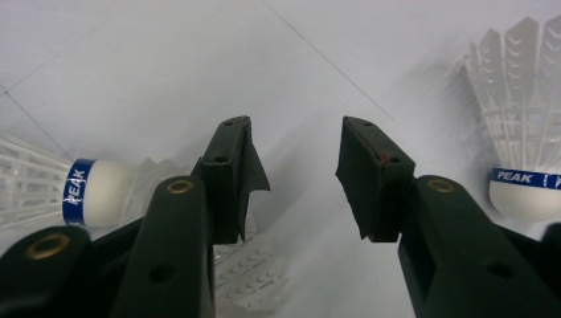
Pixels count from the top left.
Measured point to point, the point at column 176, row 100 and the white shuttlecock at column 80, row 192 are six centimetres apart.
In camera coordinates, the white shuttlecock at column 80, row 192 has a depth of ten centimetres.
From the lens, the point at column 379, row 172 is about eight centimetres away.
